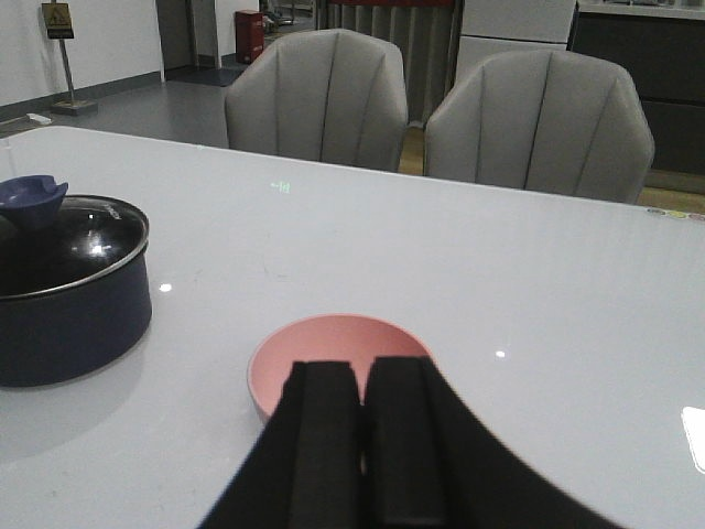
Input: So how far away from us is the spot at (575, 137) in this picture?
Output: Depth: 120.2 cm.
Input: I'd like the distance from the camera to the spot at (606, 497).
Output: The depth is 36.3 cm.
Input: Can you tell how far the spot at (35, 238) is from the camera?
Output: The spot at (35, 238) sits about 43.4 cm away.
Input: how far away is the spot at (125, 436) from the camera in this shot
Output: I'd estimate 39.1 cm.
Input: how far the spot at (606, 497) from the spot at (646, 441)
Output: Approximately 7.2 cm.
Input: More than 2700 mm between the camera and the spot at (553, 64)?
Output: no
